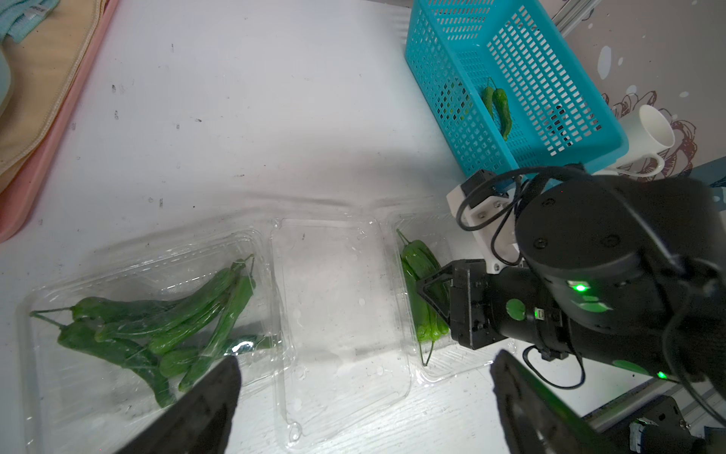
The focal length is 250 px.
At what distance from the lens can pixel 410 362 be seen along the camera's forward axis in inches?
12.02

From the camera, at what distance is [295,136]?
0.353 m

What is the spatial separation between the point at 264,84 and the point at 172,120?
4.99 inches

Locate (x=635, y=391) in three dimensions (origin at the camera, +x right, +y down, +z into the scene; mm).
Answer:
(417, 241, 385)

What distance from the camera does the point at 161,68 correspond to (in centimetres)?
32.8

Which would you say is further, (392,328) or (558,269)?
(392,328)

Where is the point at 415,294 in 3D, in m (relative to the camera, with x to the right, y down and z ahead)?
(0.067, 0.084, 0.316)

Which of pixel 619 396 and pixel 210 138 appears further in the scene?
pixel 619 396

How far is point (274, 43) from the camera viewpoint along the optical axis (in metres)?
0.391

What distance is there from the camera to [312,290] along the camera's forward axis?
298mm

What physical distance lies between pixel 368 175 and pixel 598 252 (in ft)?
0.923

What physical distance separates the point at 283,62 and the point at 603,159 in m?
0.485

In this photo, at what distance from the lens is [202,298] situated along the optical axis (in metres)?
0.243

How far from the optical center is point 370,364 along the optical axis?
29.2cm

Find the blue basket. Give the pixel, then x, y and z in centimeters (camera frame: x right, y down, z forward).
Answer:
(444, 117), at (13.1, -15.6, 40.5)

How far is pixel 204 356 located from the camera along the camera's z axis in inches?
9.02

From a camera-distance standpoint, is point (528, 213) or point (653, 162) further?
point (653, 162)

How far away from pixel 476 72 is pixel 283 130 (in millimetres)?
402
